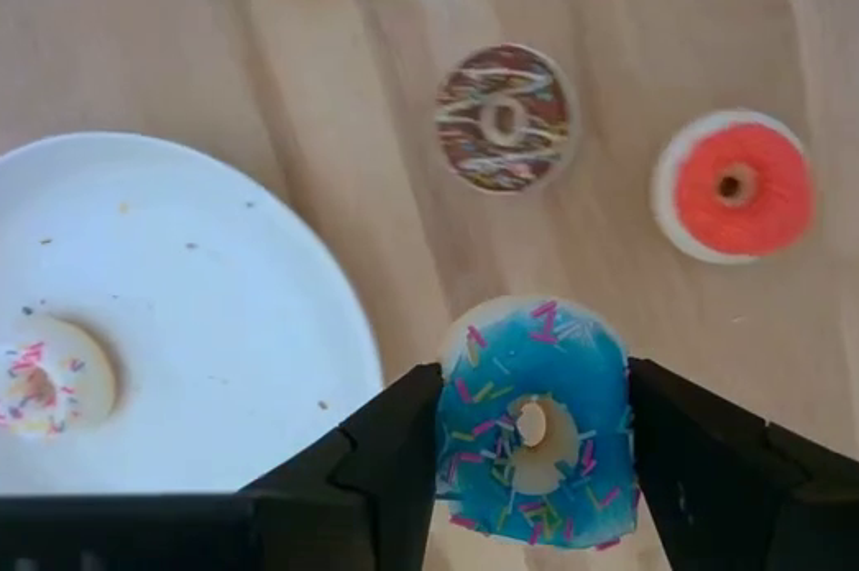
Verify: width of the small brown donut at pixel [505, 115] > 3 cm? Yes
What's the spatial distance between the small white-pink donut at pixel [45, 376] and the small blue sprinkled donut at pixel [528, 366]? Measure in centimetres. 21.5 cm
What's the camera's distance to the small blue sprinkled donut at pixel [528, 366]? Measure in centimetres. 9.2 cm
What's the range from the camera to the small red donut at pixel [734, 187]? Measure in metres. 0.176 m
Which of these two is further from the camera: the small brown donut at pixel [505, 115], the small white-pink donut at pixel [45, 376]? The small white-pink donut
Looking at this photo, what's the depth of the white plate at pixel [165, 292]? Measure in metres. 0.215 m
